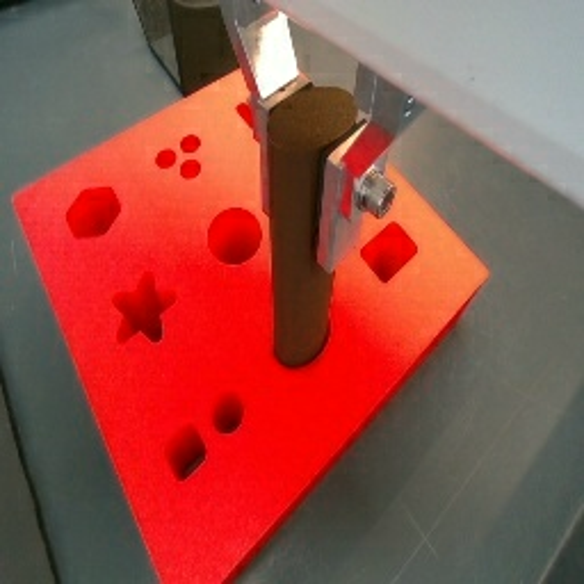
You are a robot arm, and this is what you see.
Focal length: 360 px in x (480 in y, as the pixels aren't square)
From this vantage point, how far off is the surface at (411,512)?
8.5 in.
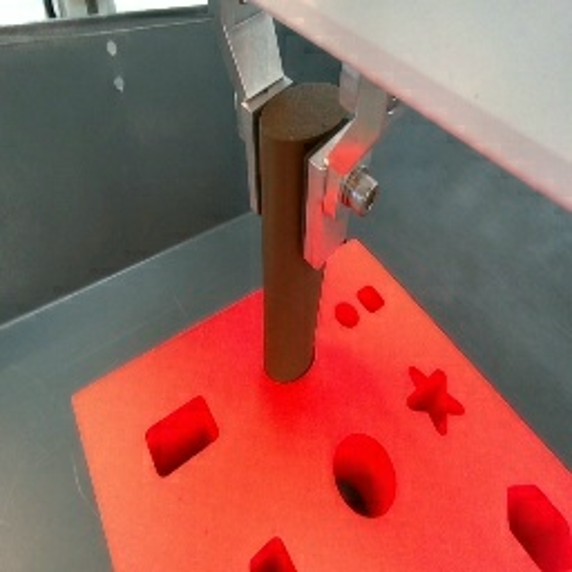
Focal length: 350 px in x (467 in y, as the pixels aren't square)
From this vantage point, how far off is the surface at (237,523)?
6.7 in.
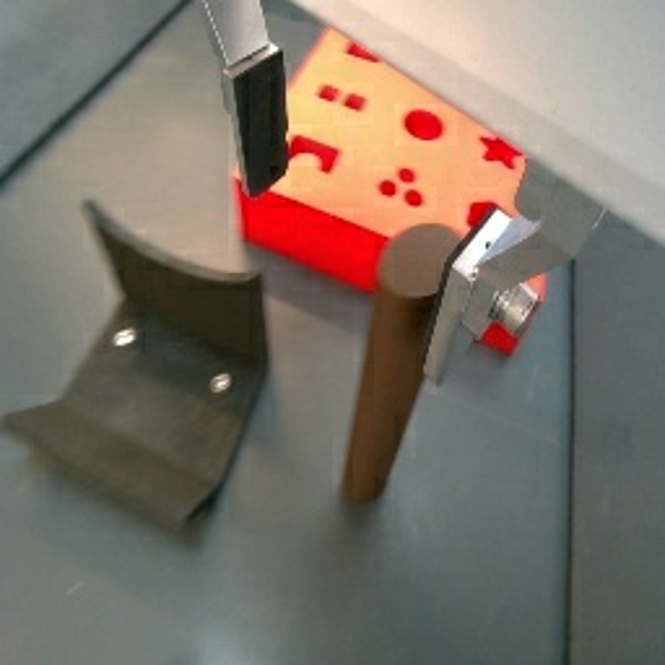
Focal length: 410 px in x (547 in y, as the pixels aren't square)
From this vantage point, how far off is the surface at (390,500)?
9.9 in.
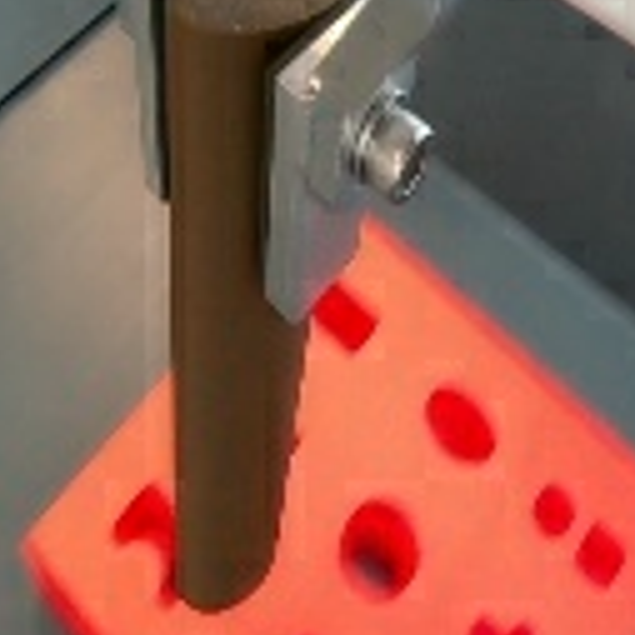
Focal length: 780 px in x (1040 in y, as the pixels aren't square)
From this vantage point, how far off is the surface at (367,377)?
16.1 in.
